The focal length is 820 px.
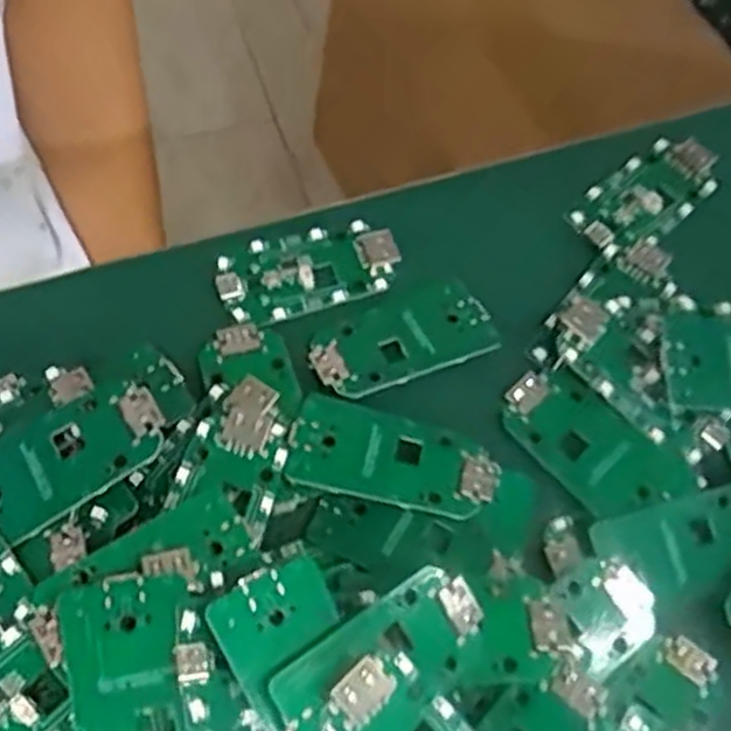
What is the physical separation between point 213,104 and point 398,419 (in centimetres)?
102.9

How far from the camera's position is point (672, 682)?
9.48 inches

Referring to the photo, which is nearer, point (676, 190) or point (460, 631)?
point (460, 631)

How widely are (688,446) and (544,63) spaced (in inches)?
11.67

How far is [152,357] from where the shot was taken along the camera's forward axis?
264 millimetres

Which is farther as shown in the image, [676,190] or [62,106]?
[62,106]

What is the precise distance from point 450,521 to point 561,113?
1.134 feet

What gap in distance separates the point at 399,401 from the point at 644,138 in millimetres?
150

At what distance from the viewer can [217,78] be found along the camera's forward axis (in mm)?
1192

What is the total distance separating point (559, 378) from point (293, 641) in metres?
0.129

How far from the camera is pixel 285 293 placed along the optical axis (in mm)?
285

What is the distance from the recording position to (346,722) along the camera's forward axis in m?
0.194

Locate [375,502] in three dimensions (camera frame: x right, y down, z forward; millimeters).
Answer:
(3, 42, 250)

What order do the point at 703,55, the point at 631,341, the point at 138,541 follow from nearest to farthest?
the point at 138,541 < the point at 631,341 < the point at 703,55

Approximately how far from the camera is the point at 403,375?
27.3 cm

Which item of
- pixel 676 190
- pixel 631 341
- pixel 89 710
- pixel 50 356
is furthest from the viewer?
pixel 676 190

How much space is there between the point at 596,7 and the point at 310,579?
0.350 metres

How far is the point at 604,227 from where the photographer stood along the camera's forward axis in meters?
0.313

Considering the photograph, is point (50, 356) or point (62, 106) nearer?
point (50, 356)

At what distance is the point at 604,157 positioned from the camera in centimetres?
33.3

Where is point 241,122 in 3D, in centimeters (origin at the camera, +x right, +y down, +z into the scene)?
(-18.1, -34.8, 119.6)

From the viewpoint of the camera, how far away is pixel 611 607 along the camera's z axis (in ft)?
0.802

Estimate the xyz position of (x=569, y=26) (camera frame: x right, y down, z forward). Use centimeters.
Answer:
(10.6, -17.8, 45.5)
